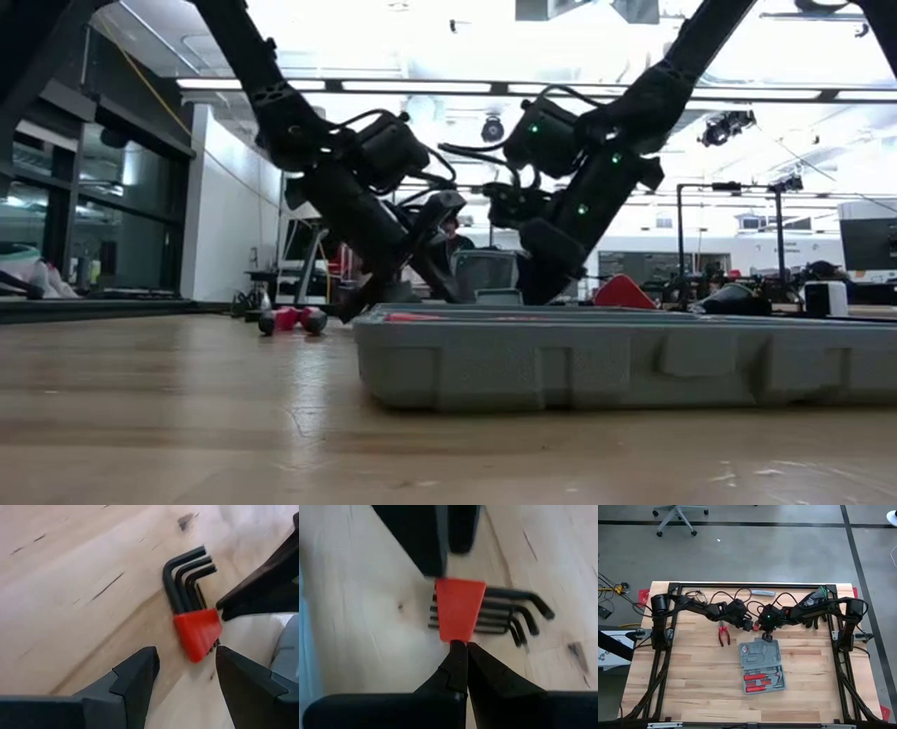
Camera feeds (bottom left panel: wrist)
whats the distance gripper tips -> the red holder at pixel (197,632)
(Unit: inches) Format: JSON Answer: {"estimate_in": 0.7}
